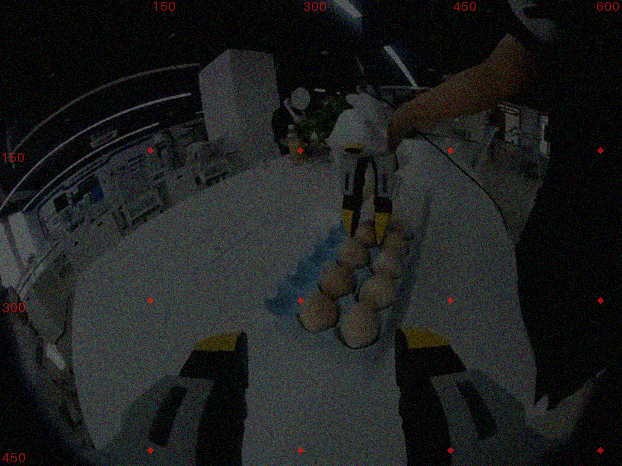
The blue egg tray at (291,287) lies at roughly ten inches from the camera.
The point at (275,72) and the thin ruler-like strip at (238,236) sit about one hundred forty-seven inches from each other.
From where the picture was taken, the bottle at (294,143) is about thirty-six inches away.
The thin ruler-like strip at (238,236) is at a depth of eighteen inches.
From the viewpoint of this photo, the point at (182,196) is eighty-two inches away.
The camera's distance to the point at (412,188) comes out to twenty-two inches.
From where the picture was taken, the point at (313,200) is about twenty-two inches away.
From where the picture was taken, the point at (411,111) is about ten inches away.
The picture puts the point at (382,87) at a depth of one hundred seventy-three inches.
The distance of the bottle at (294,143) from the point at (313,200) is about twenty inches.
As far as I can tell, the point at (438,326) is eight inches from the camera.
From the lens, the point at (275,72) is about one hundred seven inches away.
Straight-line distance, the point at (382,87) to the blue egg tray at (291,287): two hundred forty-two inches.
